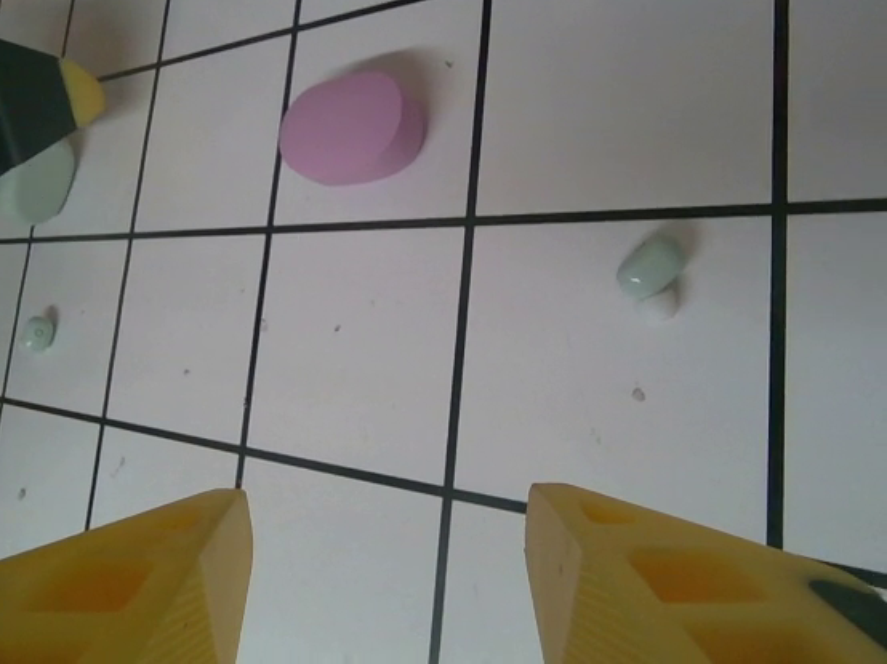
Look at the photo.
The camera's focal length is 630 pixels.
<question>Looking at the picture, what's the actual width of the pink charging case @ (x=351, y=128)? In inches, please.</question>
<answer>around 1.7 inches</answer>
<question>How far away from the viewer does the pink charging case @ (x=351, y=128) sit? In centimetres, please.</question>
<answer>around 24.7 centimetres</answer>
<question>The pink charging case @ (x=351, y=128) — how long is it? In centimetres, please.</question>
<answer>around 6.1 centimetres</answer>
